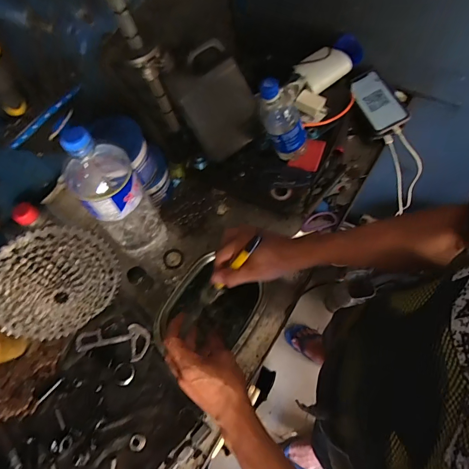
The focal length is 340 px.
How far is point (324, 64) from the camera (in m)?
0.685
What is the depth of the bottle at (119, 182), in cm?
53.4
